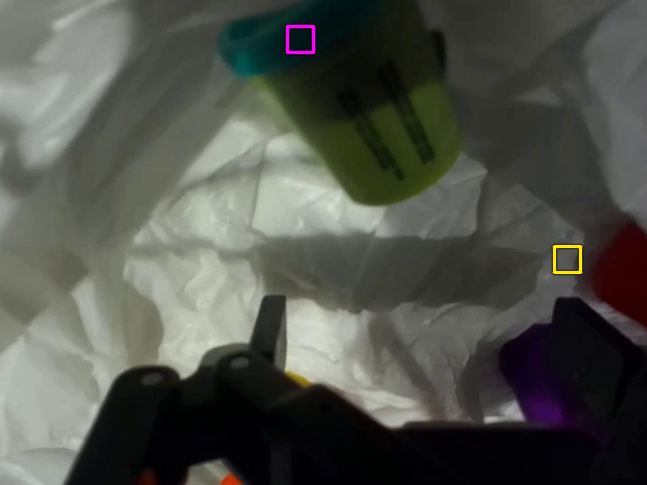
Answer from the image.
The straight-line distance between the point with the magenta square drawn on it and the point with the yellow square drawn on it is 0.131 m.
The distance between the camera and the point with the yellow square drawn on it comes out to 0.178 m.
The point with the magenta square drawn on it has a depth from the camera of 0.099 m.
